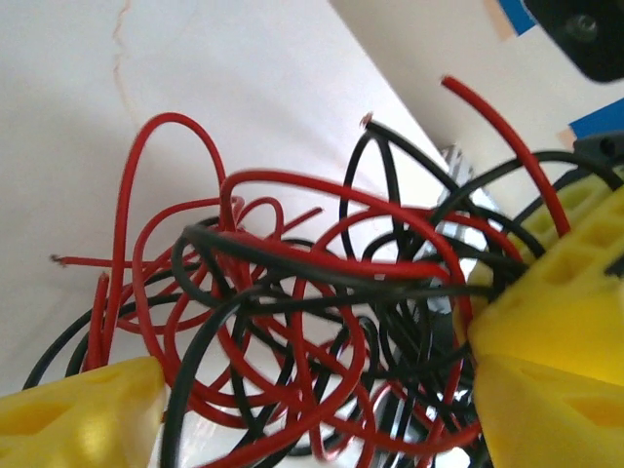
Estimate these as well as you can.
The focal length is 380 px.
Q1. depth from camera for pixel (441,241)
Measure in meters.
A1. ~0.096 meters.

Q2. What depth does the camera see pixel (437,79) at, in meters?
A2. ~0.487 meters.

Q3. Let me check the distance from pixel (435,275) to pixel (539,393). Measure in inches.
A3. ~1.3 inches.

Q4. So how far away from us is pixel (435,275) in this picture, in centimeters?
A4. ~9.5 centimeters.

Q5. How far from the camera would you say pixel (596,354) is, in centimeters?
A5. ~8.2 centimeters.

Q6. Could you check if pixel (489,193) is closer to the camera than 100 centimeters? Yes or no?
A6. Yes.

